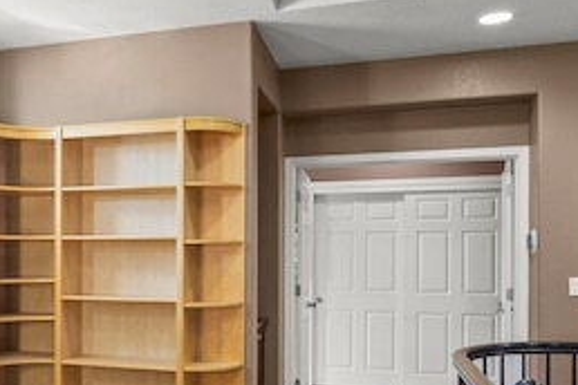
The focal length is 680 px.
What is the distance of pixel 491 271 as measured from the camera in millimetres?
6969

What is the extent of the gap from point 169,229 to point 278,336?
1.44m

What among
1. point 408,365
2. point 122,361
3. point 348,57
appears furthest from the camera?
point 408,365

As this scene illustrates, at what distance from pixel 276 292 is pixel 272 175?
88cm

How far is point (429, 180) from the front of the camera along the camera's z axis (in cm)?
700

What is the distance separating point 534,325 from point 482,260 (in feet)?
6.50

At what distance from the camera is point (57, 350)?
3.84m

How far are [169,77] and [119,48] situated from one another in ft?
1.30

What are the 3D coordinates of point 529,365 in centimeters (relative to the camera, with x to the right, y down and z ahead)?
(154, 117, 491)

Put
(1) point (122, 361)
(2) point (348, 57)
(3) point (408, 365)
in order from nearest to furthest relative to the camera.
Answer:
(1) point (122, 361) < (2) point (348, 57) < (3) point (408, 365)

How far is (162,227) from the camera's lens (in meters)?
4.10

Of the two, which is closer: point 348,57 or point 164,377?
point 164,377

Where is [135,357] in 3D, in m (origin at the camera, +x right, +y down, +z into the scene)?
(-0.94, 1.01, 4.02)

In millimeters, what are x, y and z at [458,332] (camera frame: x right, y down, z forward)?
(1557, 1366, 6985)

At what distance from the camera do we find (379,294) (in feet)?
23.6

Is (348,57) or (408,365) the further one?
(408,365)

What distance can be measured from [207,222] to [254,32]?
47.5 inches

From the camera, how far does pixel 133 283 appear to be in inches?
160

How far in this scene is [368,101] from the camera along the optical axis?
5226mm

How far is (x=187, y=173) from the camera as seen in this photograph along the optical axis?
3993mm

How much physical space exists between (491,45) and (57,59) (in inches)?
116

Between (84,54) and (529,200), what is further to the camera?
(529,200)

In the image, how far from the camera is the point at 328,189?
716 centimetres
